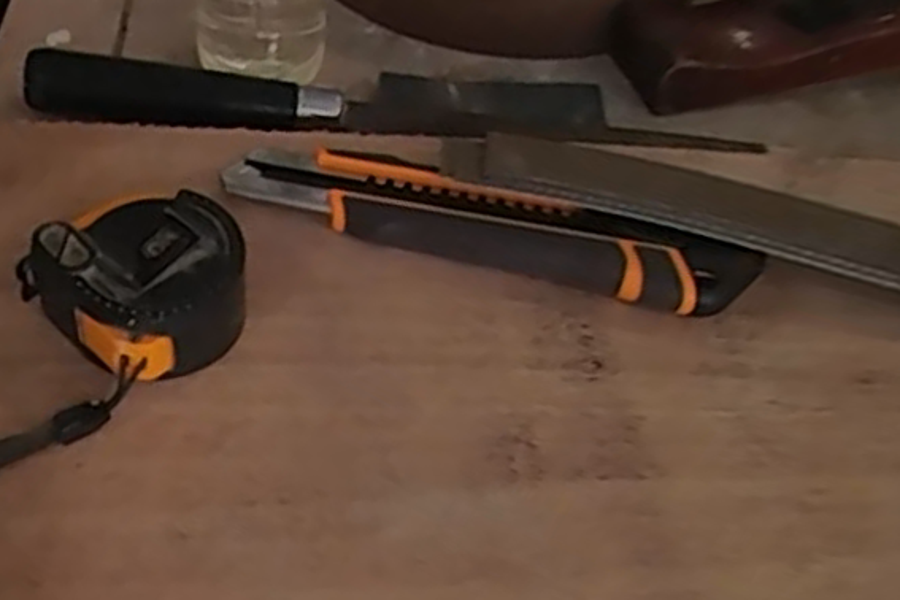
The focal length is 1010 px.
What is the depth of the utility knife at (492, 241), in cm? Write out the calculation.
Edge pixels: (234, 162), (742, 291)
Actual span across the view: about 19.0 cm
Span in pixels = sqrt((742 - 234)^2 + (291 - 162)^2) = 524 px
Depth = focal length * actual span / span in pixels = 1010 * 19.0 / 524 = 36.6 cm
